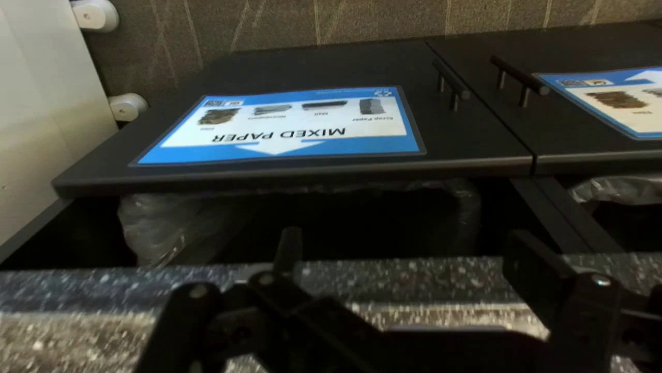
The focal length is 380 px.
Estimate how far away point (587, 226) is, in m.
0.284
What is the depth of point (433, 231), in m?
0.418
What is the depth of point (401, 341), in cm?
8.2
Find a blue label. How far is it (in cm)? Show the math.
Position in the image: (341, 120)
Endpoints: (168, 130), (412, 119)
Span in pixels = √((412 − 168)² + (130 − 119)²) = 244 px
True span ≈ 28.6 cm
Distance from the camera = focal length × true span / span in pixels = 380 × 28.6 / 244 = 44.5 cm
